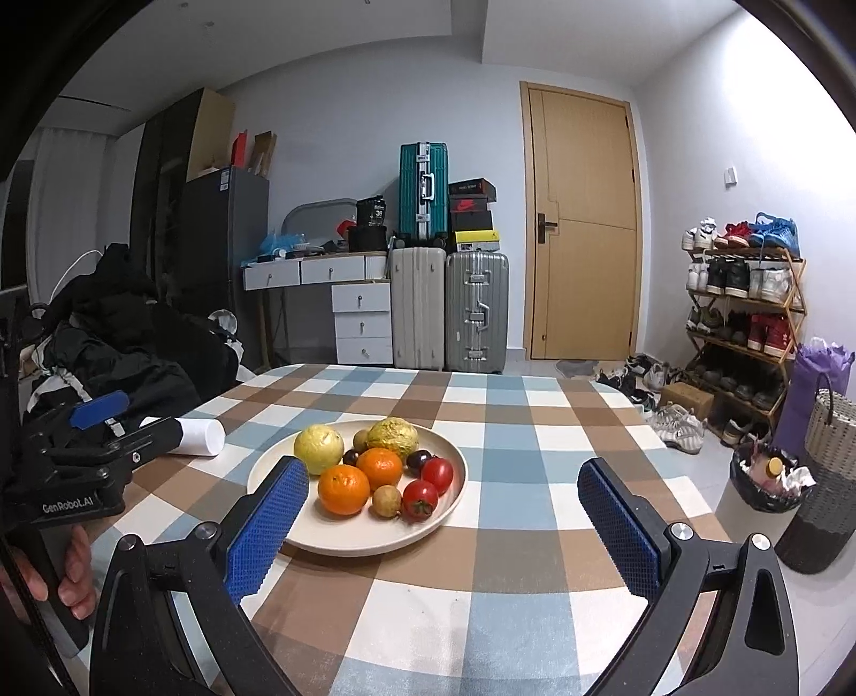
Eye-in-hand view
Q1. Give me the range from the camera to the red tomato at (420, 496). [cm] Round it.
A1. 24

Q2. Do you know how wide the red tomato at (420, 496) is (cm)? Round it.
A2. 3

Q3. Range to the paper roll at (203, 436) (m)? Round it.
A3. 0.29

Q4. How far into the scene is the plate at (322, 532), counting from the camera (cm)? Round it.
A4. 22

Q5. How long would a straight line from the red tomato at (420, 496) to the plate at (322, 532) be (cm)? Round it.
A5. 9

